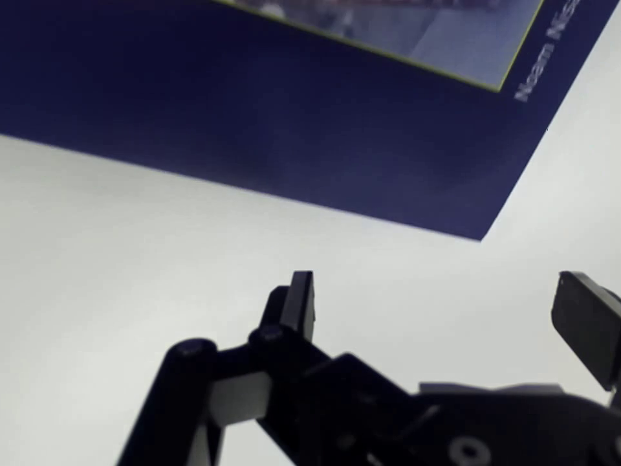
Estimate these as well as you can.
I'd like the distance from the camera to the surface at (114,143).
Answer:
About 0.173 metres.
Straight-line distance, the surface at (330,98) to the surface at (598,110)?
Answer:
About 0.117 metres.
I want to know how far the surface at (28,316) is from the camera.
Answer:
About 0.236 metres.
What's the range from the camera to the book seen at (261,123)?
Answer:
About 0.169 metres.
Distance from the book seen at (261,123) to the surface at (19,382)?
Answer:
About 0.212 metres.
